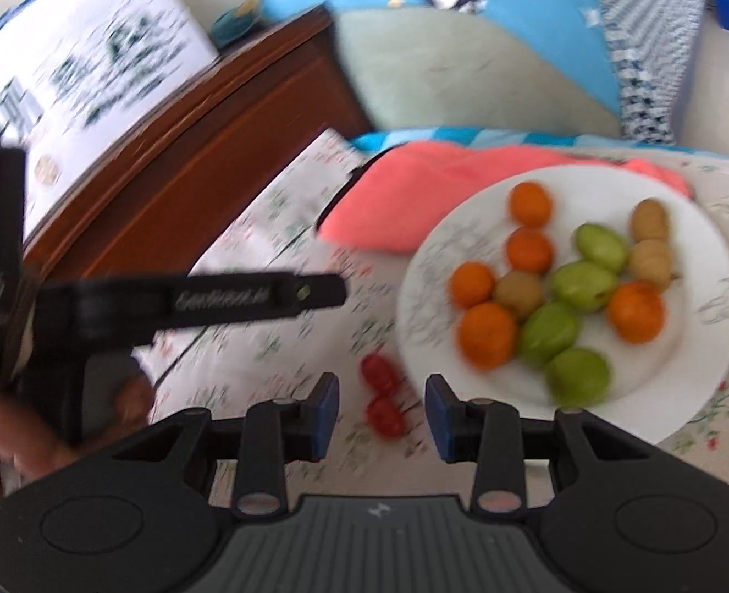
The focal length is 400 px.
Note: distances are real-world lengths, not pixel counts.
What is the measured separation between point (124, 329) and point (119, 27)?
1.305ft

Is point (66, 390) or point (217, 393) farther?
point (217, 393)

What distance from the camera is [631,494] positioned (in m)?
0.051

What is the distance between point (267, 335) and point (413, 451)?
6.44 inches

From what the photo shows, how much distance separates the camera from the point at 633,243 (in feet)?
0.694

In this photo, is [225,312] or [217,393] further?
[217,393]

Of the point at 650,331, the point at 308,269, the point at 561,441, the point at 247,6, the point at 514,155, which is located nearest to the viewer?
the point at 561,441

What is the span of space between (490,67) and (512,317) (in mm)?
270

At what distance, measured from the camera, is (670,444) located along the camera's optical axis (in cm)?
14.3

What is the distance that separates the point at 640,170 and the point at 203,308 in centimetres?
27.8

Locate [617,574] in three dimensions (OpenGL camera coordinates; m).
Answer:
(0.033, -0.037, -0.037)

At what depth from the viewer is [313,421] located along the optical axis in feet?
0.307

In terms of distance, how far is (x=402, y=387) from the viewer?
0.237 m

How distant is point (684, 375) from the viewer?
0.150 metres

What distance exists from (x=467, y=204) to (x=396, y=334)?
10.5 centimetres

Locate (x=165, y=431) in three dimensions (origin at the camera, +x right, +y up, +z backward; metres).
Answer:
(-0.043, -0.029, -0.078)

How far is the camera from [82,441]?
13.3 cm

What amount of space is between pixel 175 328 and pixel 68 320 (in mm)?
39

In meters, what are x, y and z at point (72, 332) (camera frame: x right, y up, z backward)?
(-0.097, -0.012, -0.111)

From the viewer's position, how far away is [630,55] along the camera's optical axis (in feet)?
0.975

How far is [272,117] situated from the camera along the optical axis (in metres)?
0.418

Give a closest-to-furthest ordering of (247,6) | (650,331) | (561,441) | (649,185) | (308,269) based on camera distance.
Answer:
(561,441) < (650,331) < (649,185) < (308,269) < (247,6)

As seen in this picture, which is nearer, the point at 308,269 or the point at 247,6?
the point at 308,269
